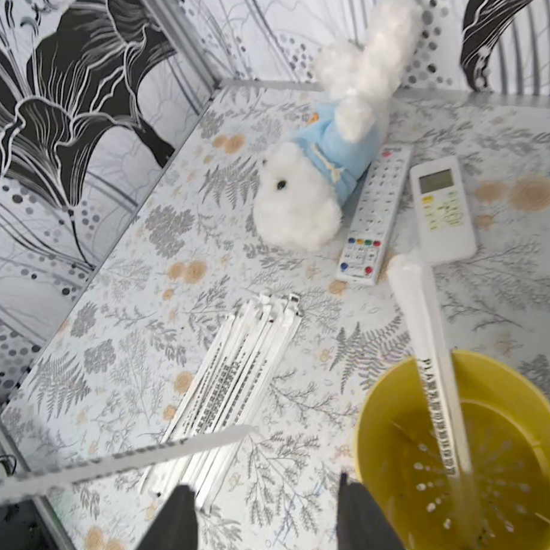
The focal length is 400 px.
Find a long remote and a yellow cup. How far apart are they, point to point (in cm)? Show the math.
Long remote: at (363, 254), depth ≈ 47.1 cm
Yellow cup: at (522, 451), depth ≈ 31.0 cm
Difference in the image plane ≈ 17.2 cm
Depth difference = 47.1 - 31.0 = 16.1 cm
Total distance = sqrt(difference in the image plane^2 + depth difference^2) = sqrt(17.2^2 + 16.1^2) = 23.6 cm
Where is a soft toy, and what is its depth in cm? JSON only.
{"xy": [315, 166], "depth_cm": 47.0}
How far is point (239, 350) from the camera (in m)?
0.501
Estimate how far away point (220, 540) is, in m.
0.422
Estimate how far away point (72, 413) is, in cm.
60.6
